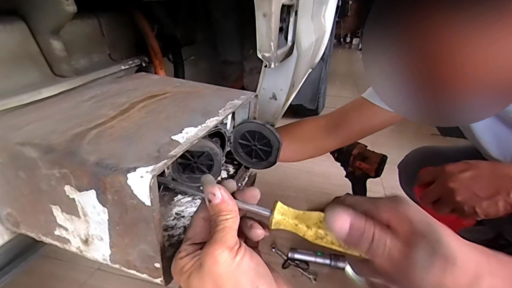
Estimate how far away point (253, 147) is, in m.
0.42
